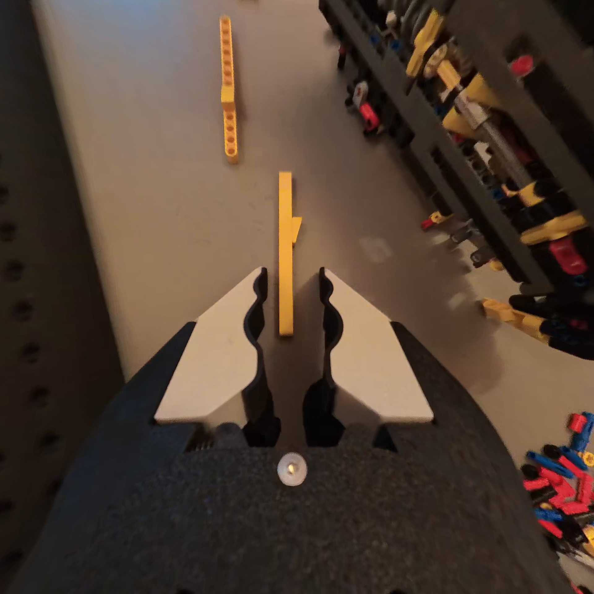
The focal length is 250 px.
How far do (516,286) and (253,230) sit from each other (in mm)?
174

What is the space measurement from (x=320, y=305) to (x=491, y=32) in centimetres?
12.7

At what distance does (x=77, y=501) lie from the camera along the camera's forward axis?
0.159ft

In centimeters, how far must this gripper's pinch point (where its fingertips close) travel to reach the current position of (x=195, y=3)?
21.0

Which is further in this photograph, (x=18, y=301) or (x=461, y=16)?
(x=18, y=301)

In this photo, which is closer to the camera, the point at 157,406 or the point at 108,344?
the point at 157,406

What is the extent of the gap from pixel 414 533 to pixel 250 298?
8.5 centimetres

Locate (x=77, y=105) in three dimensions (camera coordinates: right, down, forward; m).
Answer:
(-0.143, -0.124, 0.162)

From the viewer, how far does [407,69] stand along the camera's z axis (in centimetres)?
11.4

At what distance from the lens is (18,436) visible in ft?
0.38

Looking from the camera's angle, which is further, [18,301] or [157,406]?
[18,301]

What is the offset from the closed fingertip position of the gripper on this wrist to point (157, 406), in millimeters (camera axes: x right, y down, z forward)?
(-36, 44, -87)

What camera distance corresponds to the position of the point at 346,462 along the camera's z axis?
50mm

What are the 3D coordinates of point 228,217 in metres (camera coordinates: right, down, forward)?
(-0.044, -0.050, 0.159)

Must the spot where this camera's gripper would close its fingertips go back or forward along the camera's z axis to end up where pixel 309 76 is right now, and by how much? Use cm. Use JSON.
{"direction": "forward", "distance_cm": 2.4}

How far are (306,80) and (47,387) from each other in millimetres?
240

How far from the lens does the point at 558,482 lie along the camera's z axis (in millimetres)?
140

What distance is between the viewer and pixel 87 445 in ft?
0.19

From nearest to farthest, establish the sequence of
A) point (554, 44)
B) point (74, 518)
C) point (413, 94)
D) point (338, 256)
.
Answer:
point (74, 518) < point (554, 44) < point (413, 94) < point (338, 256)

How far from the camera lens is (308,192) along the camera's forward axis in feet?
0.54

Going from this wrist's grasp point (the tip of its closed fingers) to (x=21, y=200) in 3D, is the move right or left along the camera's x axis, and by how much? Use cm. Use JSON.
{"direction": "left", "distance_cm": 14.6}

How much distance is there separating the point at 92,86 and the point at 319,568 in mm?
261

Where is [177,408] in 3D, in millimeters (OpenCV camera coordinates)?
(-31, 29, 65)

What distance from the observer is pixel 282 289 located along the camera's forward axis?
0.482ft

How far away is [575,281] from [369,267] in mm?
89

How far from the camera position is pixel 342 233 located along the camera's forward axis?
0.531 ft

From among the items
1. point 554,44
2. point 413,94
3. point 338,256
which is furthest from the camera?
point 338,256
